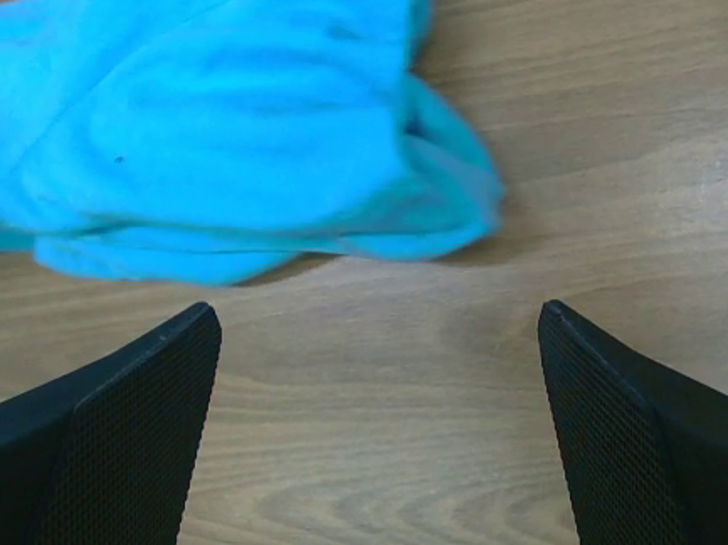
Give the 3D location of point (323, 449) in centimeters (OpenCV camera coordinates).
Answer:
(-1.6, 7.2, 27.6)

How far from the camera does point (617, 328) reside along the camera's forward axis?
231 millimetres

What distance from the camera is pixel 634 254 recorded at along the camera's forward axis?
22.8cm

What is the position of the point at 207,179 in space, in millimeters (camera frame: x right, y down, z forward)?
(-57, -34, 242)

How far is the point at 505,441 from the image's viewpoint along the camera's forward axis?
24.7 cm

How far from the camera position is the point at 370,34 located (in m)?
0.233

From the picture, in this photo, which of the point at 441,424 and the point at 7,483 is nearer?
the point at 7,483

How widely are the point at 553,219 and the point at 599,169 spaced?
0.079 ft

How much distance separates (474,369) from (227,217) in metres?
0.108

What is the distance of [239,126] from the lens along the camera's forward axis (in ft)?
0.777

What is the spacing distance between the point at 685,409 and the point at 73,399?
83 mm

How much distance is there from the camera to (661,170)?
0.733 ft

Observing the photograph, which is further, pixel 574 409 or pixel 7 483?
pixel 574 409

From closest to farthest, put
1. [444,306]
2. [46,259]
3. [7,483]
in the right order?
[7,483]
[444,306]
[46,259]

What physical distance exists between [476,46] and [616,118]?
60 mm

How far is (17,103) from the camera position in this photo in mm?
286

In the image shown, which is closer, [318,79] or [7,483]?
[7,483]

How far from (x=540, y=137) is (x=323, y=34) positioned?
88 mm

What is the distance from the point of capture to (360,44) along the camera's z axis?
23.1cm

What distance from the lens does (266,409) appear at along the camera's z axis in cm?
28.5

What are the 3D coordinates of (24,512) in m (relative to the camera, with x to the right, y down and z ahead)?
(-0.038, 0.027, 0.078)

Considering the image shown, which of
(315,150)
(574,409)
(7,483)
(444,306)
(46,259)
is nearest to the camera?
(7,483)

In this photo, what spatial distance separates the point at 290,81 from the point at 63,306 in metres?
0.174
